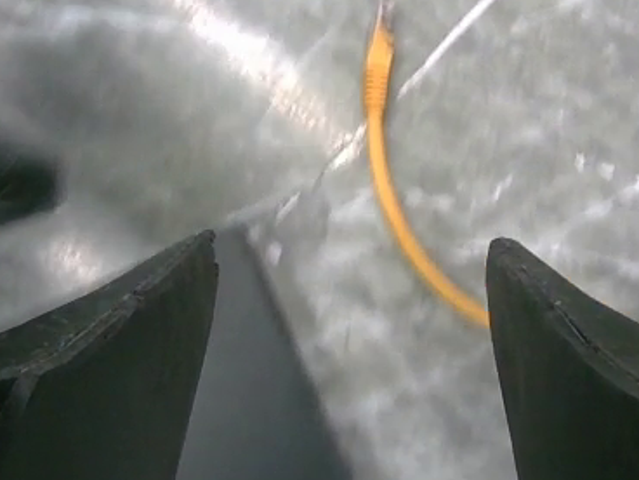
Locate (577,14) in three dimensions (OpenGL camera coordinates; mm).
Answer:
(101, 88, -254)

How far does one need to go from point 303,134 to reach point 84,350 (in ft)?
0.59

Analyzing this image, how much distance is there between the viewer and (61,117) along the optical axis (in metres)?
0.27

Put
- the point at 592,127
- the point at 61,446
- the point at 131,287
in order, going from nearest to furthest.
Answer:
1. the point at 61,446
2. the point at 131,287
3. the point at 592,127

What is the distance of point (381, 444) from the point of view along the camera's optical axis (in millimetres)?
258

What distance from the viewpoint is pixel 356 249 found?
0.26 meters

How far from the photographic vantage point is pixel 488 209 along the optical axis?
256 mm

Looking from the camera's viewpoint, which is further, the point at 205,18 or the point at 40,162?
the point at 205,18

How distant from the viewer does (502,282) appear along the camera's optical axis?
0.13m

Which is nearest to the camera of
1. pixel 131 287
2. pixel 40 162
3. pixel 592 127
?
pixel 131 287

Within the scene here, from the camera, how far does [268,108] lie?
26.1cm

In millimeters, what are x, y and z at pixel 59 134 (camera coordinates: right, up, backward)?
(-99, 41, -266)

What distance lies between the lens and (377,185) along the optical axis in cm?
25.2

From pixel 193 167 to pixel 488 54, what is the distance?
4.79 inches

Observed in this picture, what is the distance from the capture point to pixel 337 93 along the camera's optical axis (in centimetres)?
26.0

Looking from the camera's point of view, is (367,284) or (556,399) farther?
(367,284)

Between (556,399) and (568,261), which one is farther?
(568,261)

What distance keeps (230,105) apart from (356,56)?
52mm

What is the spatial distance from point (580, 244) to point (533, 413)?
0.16 meters

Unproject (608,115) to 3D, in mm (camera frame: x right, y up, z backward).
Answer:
(112, 48, -253)

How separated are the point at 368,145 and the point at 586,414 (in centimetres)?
17.9

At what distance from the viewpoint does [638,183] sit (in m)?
0.25

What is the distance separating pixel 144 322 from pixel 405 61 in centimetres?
17.9
